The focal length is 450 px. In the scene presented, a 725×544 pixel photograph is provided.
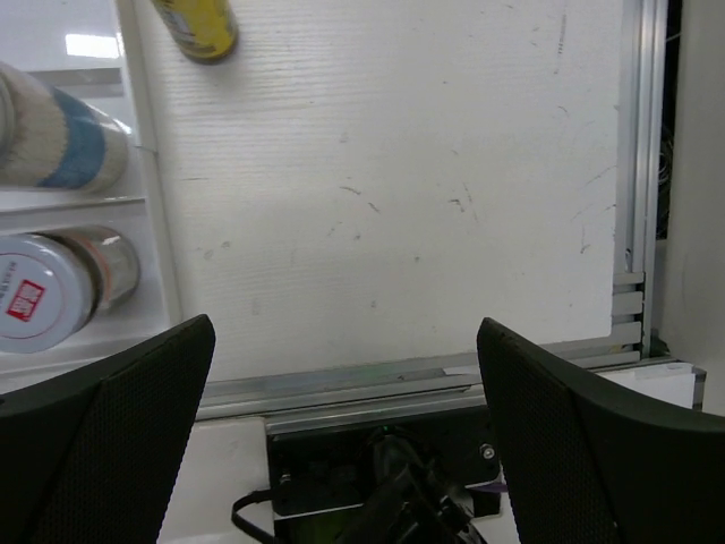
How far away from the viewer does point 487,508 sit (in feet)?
1.341

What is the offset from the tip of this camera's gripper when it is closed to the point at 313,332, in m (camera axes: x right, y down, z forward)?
(-0.033, 0.026, 0.204)

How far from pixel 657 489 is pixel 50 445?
0.304 ft

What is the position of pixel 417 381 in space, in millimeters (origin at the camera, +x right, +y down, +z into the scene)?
(48, 90, 390)

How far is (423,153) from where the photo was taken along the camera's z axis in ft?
1.130

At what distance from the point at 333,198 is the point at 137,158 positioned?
140mm

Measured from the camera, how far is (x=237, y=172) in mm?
323

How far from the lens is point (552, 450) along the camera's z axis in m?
0.090

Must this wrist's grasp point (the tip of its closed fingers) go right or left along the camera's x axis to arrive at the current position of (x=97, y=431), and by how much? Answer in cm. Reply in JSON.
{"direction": "left", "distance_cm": 4.5}

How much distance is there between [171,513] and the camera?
352 millimetres

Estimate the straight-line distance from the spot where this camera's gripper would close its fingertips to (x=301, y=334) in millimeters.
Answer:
209

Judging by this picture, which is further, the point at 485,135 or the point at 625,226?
the point at 625,226

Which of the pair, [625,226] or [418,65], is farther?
[625,226]

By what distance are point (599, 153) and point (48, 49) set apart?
0.414 meters

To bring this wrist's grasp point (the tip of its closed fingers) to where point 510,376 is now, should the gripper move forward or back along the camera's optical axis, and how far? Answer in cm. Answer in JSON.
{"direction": "back", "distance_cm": 3.4}

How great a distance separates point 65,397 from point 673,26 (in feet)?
1.692

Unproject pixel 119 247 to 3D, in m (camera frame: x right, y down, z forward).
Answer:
(-0.162, -0.021, 0.294)

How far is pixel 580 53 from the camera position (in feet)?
1.155

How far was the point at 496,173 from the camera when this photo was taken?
1.171 feet

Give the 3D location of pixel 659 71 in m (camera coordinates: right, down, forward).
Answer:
(0.257, -0.179, 0.380)

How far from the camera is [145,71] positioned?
30.2 centimetres

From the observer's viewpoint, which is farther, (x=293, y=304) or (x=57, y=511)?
(x=293, y=304)

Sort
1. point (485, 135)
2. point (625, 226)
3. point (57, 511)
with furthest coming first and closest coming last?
point (625, 226), point (485, 135), point (57, 511)

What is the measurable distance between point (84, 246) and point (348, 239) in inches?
6.93

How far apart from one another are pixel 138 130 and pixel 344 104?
142mm

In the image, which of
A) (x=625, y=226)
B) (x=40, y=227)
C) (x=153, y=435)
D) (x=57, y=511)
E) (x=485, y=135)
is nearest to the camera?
(x=57, y=511)

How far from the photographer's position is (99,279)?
0.817 feet
